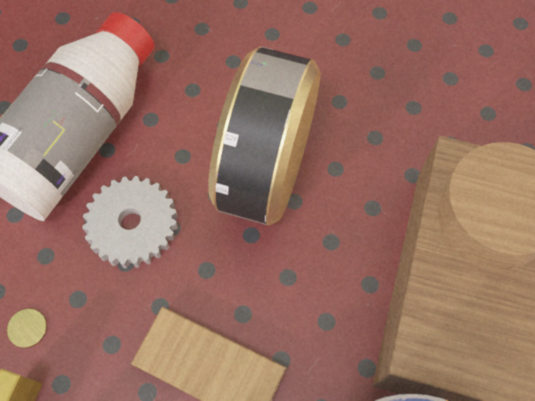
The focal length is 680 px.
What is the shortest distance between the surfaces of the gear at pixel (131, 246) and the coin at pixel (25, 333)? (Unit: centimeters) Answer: 4.1
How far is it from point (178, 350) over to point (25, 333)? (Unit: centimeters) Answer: 8.1
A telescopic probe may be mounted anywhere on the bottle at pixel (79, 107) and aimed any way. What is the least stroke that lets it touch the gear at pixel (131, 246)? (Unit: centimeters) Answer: 1.2
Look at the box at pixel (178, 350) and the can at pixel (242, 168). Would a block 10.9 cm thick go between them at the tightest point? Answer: no
